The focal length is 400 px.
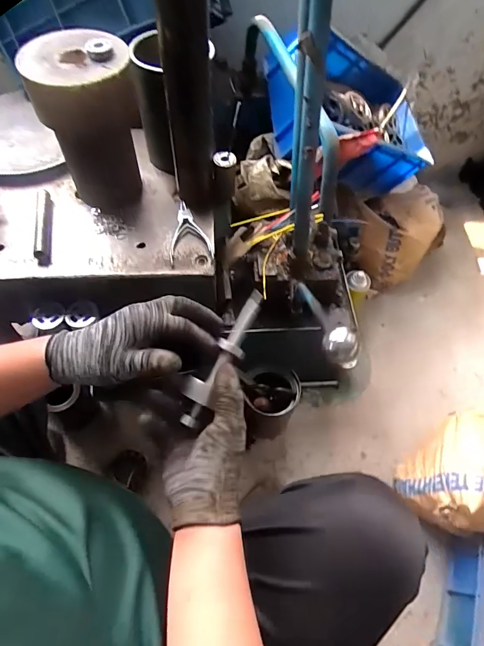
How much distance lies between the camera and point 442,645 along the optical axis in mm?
727

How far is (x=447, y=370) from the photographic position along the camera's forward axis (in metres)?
1.040

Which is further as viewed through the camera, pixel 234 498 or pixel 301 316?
pixel 301 316

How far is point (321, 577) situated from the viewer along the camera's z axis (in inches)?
14.82

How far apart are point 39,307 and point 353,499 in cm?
55.8

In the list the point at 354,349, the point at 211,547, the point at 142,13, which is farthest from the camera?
the point at 142,13

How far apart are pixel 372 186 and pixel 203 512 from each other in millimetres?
931

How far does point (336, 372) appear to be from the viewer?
97.9cm

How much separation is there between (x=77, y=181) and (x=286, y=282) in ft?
1.339

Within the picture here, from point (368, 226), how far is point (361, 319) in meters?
0.242

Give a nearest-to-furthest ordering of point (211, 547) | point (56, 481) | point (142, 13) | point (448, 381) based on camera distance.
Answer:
point (211, 547) < point (56, 481) < point (142, 13) < point (448, 381)

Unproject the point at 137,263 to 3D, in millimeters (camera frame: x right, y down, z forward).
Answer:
(-168, -96, 647)

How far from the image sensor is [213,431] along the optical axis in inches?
14.87

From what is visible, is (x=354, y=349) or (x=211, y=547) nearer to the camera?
(x=354, y=349)

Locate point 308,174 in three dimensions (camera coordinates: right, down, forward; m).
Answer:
(0.102, -0.228, 0.616)

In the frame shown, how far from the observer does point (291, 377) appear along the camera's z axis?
0.835 meters

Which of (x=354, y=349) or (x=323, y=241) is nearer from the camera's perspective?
(x=354, y=349)

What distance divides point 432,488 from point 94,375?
70.1cm

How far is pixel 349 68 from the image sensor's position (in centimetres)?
100.6

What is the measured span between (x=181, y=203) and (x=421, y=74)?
89.9cm

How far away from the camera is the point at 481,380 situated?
40.61 inches

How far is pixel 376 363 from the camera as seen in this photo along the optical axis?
102.5cm

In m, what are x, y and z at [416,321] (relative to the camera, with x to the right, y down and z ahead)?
(0.489, -0.005, 1.121)
